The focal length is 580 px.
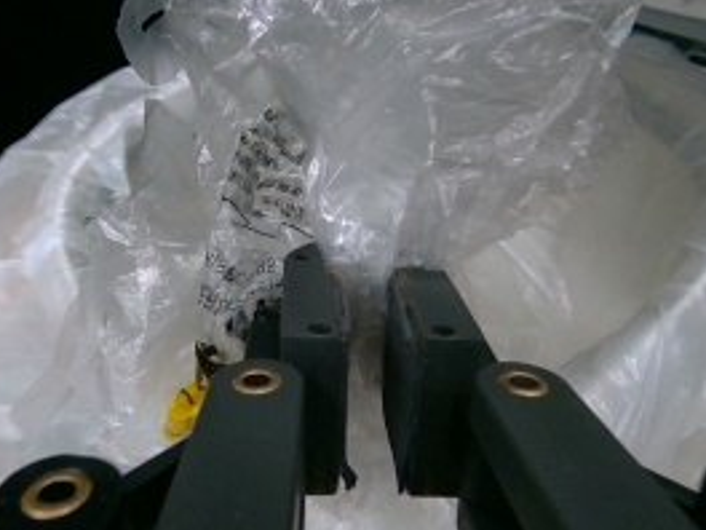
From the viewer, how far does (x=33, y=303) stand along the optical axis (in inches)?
6.87

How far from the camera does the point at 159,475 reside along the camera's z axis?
0.063m

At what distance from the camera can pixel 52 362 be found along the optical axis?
5.64 inches

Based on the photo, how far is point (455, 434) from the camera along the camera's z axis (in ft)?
0.266

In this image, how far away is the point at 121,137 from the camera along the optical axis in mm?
203

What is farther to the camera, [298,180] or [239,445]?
[298,180]

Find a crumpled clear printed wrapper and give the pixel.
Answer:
[413, 100]

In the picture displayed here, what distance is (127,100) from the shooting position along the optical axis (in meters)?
0.219

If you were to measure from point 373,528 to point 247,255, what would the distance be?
56 millimetres

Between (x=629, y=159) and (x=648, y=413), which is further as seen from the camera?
(x=629, y=159)

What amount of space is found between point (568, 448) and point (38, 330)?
15.4 cm

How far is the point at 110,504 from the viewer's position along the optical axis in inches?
2.13

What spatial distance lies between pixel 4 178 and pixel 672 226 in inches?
9.22

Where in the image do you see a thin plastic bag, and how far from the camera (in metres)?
[14,303], 0.176 metres

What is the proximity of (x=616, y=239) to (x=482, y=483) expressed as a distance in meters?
0.195

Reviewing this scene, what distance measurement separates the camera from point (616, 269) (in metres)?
0.248

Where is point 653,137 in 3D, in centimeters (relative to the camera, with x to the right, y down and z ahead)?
(10.6, -4.5, 21.5)

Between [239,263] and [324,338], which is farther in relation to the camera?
[239,263]

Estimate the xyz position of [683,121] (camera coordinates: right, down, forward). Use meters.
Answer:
(0.110, -0.048, 0.203)
